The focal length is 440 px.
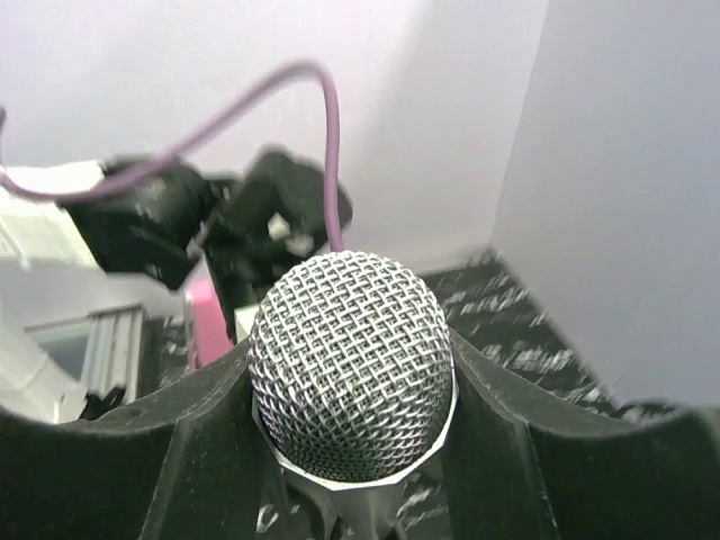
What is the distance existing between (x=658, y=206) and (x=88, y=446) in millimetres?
695

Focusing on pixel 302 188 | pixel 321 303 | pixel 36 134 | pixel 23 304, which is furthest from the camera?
pixel 23 304

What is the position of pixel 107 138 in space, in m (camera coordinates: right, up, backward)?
(-0.361, 0.193, -0.623)

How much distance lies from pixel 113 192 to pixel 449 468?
10.35 inches

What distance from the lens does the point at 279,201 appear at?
0.871 feet

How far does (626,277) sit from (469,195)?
0.342 metres

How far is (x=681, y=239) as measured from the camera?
0.560 metres

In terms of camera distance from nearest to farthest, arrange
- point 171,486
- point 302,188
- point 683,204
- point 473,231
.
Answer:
point 171,486 < point 302,188 < point 683,204 < point 473,231

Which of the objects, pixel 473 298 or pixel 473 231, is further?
pixel 473 231

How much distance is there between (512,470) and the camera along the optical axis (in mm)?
72

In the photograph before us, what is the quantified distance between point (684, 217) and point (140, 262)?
617 millimetres

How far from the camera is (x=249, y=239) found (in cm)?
28.6

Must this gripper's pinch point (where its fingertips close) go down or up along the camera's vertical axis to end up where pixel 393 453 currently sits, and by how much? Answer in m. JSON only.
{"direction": "down", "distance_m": 0.019}

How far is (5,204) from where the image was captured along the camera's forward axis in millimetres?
285

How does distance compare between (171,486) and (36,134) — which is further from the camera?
(36,134)

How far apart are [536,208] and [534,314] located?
20.2 cm

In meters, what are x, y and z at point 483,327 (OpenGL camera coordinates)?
(0.228, -0.100, -0.822)

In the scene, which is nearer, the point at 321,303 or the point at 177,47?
the point at 321,303

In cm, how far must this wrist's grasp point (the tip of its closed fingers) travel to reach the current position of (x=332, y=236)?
12.7

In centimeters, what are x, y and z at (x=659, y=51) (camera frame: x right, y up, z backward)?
(37.2, 27.8, -54.2)

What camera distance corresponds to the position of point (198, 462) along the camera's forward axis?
7.3cm

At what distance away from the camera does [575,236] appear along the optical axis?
0.740 metres

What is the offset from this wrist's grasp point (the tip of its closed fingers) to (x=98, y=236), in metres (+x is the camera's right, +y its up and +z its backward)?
(-0.168, 0.044, -0.133)

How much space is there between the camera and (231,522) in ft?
0.301

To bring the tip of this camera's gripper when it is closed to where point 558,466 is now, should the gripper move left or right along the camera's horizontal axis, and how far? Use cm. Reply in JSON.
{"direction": "right", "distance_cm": 2.6}

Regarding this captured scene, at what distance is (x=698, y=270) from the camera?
546mm
